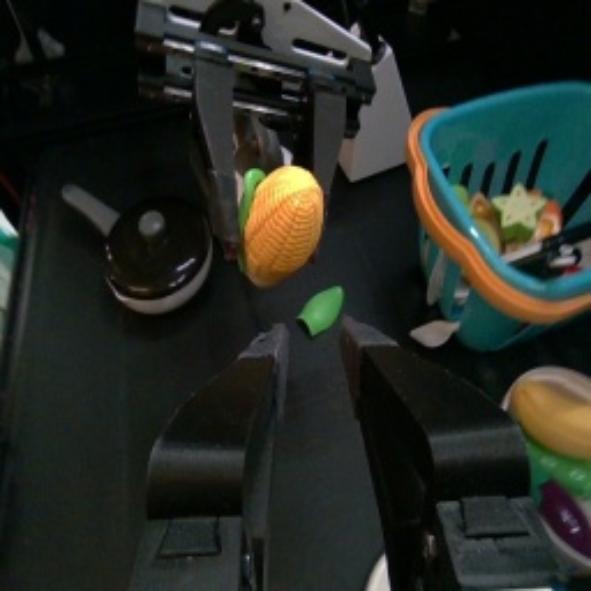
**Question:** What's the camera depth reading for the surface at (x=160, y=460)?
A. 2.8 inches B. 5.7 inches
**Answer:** A

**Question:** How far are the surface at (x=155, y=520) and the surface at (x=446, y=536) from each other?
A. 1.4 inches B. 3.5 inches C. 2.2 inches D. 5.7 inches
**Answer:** C

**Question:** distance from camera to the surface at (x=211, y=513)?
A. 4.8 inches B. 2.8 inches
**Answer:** B

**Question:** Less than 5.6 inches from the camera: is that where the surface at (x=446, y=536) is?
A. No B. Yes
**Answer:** B

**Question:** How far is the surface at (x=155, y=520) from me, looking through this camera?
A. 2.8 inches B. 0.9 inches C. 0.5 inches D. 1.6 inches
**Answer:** A

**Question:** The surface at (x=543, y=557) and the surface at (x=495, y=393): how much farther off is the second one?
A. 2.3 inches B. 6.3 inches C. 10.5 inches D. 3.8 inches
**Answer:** C

